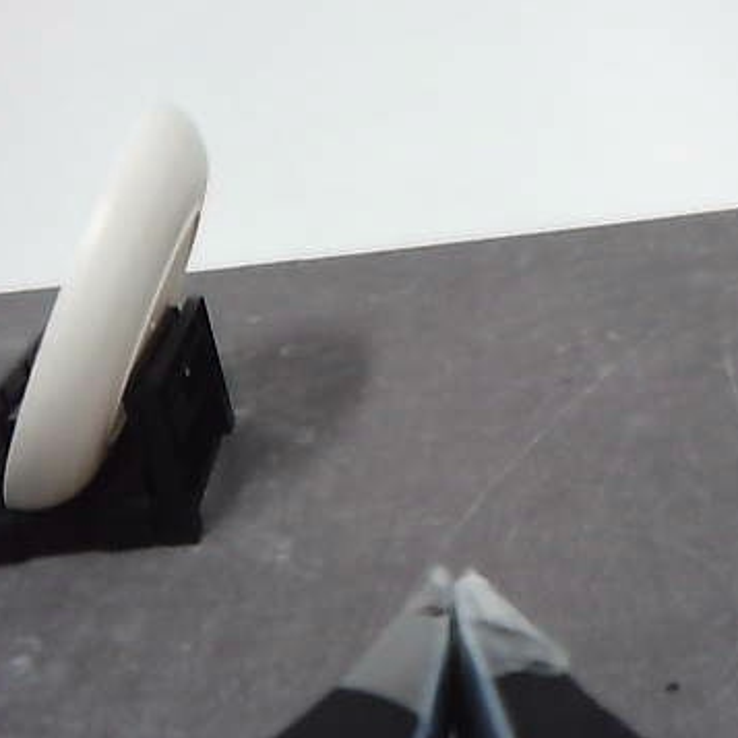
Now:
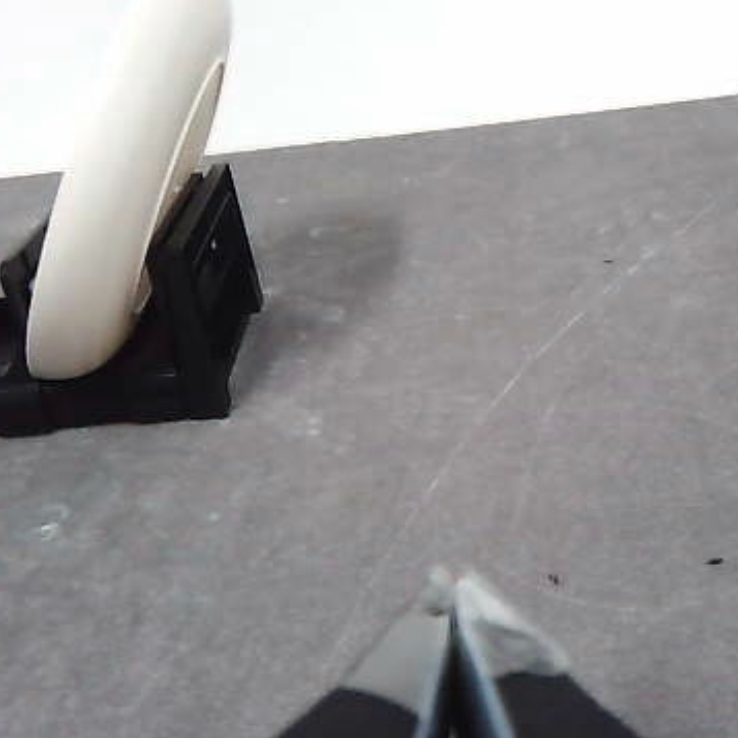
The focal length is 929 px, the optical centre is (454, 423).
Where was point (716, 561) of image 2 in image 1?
[673, 686]
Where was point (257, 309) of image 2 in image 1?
[228, 430]
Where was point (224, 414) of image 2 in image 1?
[195, 540]
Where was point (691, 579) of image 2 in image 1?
[650, 706]
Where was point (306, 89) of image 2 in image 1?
[277, 212]
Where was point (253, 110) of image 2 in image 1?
[229, 228]
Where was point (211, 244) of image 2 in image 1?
[185, 372]
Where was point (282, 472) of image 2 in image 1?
[252, 599]
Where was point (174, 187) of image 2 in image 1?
[152, 325]
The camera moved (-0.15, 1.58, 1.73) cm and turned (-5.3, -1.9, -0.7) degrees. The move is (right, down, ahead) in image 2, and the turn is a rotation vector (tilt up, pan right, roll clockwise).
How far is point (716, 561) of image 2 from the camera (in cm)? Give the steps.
In image 1: (673, 686)
Lens distortion: small
Corrected for the turn = (673, 686) rotated by (5.3, 1.9, 0.7) degrees = (698, 600)
Parallax in y = 600 - 561 = 39 px
Pixels from centre = 600 - 423 = 177 px
Depth = (focal length × move down - pixels from centre × move ahead) / parallax = (929 × 1.58 - 177 × 1.73) / 39 = (1467.82 - 306.21) / 39 = 1161.61 / 39 = 29.8 cm
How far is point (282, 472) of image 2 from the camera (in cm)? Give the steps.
In image 1: (252, 599)
Lens distortion: small
Corrected for the turn = (252, 599) rotated by (5.3, 1.9, 0.7) degrees = (285, 508)
Parallax in y = 508 - 472 = 36 px
Pixels from centre = 508 - 423 = 85 px
Depth = (focal length × move down - pixels from centre × move ahead) / parallax = (929 × 1.58 - 85 × 1.73) / 36 = (1467.82 - 147.05) / 36 = 1320.77 / 36 = 36.7 cm
